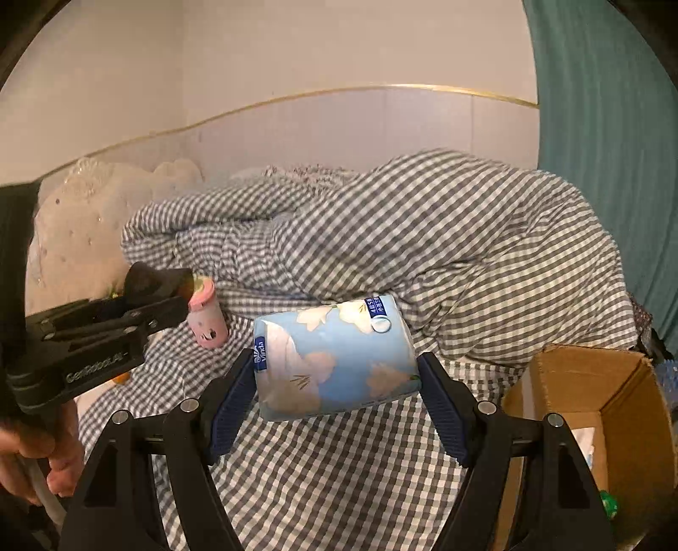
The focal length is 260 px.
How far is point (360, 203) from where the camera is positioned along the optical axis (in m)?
0.388

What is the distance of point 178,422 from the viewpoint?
0.200 feet

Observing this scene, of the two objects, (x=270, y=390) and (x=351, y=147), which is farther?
(x=351, y=147)

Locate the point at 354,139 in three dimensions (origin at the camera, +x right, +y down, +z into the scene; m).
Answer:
(0.073, -0.691, 1.112)

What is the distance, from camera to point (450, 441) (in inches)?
2.70

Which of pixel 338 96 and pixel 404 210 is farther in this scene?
pixel 338 96

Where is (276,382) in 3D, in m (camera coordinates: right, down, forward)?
(-0.026, 0.041, 0.101)

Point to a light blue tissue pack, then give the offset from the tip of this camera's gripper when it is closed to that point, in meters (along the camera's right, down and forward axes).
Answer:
[335,356], offset (-0.003, -0.006, -0.021)

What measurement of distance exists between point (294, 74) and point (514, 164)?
1154mm

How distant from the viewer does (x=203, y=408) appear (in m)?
0.070

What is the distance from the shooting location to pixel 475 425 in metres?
0.064

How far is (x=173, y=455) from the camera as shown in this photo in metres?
0.049

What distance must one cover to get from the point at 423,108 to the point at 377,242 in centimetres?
94.0

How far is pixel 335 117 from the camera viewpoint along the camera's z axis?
3.533 ft

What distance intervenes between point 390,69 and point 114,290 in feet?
4.691

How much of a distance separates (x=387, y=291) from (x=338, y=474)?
1.039 feet

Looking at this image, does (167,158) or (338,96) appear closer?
(338,96)

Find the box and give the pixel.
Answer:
(593, 382)

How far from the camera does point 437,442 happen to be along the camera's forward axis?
29.8 cm
